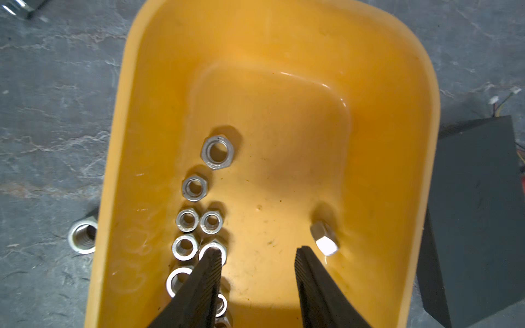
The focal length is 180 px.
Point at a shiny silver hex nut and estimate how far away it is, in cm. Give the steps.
Position in the image: (323, 235)
Endpoints: (315, 242), (334, 233)
Apparent size = √((334 − 315)² + (242 − 233)²) = 21 px
Actual size ≈ 1.7 cm
Distance from the camera = focal length × actual size ÷ apparent size = 180 × 1.7 ÷ 21 = 14.6 cm
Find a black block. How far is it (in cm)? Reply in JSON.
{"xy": [471, 265], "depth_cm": 16.3}
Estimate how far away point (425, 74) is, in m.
0.10
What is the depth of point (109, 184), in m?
0.08
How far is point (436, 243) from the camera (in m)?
0.16
